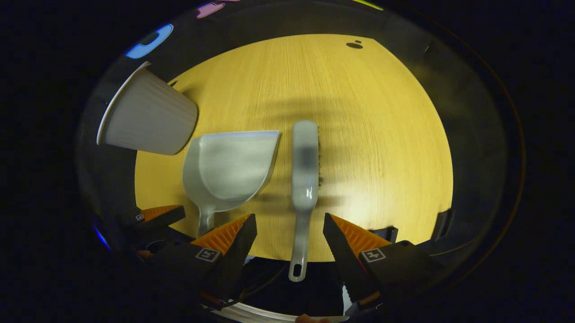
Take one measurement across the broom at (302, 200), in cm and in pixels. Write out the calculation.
True size ≈ 3.3 cm
Edges: (292, 200), (317, 201)
Size in the image = √((317 - 292)² + (201 - 200)²) = 25 px
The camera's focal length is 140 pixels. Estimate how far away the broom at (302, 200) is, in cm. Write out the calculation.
Depth = focal length × true size / size in the image = 140 × 3.3 / 25 = 18.5 cm
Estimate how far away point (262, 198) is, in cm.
23.4
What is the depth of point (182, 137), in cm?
25.7
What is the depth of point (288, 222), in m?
0.22
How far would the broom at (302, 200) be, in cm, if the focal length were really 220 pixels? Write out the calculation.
Depth = focal length × true size / size in the image = 220 × 3.3 / 25 = 29.0 cm
